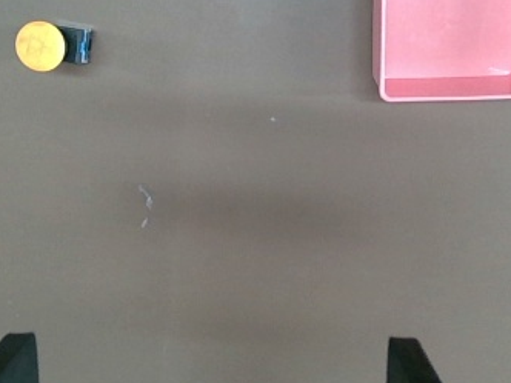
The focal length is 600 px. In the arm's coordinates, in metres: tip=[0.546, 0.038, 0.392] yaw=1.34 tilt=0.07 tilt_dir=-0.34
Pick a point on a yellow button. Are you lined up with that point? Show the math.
Yellow button: pixel (43, 46)
Going straight down, the gripper lands at: (245, 119)
Offset right in the picture ≈ -0.154 m
Offset up in the picture ≈ 0.073 m
Picture right, in the arm's axes = (cos(yaw), sin(yaw)) = (cos(1.34), sin(1.34)) = (0.229, 0.973)
Picture up, in the arm's axes = (-sin(yaw), cos(yaw)) = (-0.973, 0.229)
Move = offset right × picture right + offset up × picture up = -0.154 × (0.229, 0.973) + 0.073 × (-0.973, 0.229) = (-0.106, -0.133) m
Goal = tip + move = (0.546, 0.038) + (-0.106, -0.133) = (0.440, -0.095) m
Length of the move = √((-0.106)² + (-0.133)²) = 0.170 m
Lined up (within 0.02 m)? 0.170 ≥ 0.02, so no
